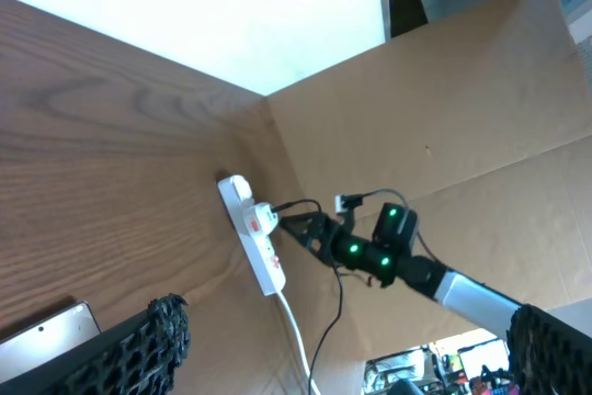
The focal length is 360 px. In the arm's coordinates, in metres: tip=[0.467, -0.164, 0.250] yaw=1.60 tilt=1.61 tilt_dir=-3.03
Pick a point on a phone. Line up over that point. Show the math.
Phone: at (64, 330)
Where the gripper would land: left of the image
Offset right in the image: about 0.025 m
Offset up in the image: about 0.134 m
Image right, in the arm's axes = (cos(yaw), sin(yaw)) = (cos(1.60), sin(1.60)) = (-0.029, 1.000)
Image up, in the arm's axes = (-sin(yaw), cos(yaw)) = (-1.000, -0.029)
Move = offset right * image right + offset up * image up = 0.025 * (-0.029, 1.000) + 0.134 * (-1.000, -0.029) = (-0.135, 0.021) m
Goal = tip + move = (0.467, -0.164) + (-0.135, 0.021) = (0.332, -0.143) m
Distance to move = sqrt((-0.135)^2 + 0.021^2) = 0.137 m
Lined up already (within 0.02 m)? 0.137 >= 0.02, so no
